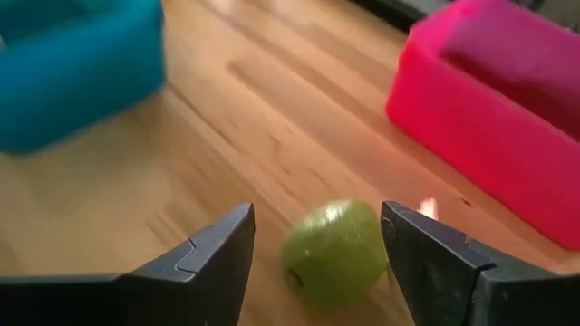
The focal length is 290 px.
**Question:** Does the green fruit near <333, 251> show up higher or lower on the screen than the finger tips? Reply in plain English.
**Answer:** In the photo, the green fruit near <333, 251> appears lower than the finger tips.

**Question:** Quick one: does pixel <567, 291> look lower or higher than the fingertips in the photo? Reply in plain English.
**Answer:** Pixel <567, 291> is lower in the photo.

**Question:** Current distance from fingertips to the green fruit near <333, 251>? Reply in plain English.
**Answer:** Distance from the fingertips to the green fruit near <333, 251>: 3.2 cm.

